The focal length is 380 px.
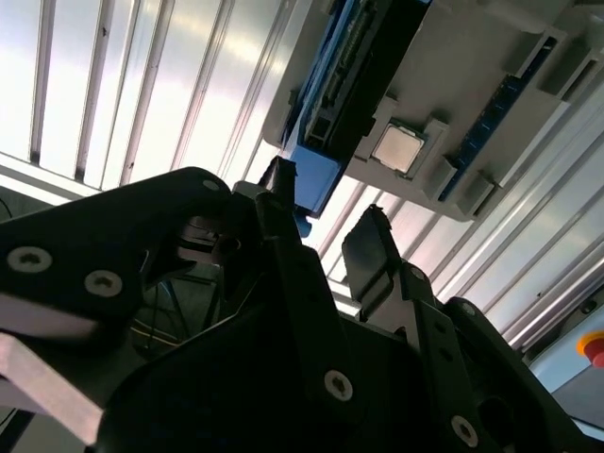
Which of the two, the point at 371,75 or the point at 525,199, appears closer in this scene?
the point at 371,75

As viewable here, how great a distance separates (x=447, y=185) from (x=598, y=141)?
0.450 feet

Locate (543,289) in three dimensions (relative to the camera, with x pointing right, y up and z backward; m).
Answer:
(0.261, -0.069, -0.398)

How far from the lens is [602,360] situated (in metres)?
0.36

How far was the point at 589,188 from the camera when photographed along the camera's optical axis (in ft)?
1.10

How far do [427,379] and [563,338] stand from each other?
0.41 metres

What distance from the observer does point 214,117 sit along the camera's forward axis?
0.31 metres

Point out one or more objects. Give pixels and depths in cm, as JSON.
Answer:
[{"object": "disk", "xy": [311, 180], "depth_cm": 16.5}]

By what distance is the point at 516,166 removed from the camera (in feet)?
1.08

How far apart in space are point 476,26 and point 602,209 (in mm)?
218

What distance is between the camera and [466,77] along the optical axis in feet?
0.93

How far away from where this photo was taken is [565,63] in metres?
0.27

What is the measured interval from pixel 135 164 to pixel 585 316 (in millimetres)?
467

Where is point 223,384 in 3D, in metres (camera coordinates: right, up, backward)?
(-0.013, -0.027, -0.063)

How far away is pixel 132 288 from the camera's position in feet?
0.22

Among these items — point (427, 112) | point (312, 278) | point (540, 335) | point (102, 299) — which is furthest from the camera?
point (540, 335)

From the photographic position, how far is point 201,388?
0.200ft

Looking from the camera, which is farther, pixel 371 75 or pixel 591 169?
pixel 591 169
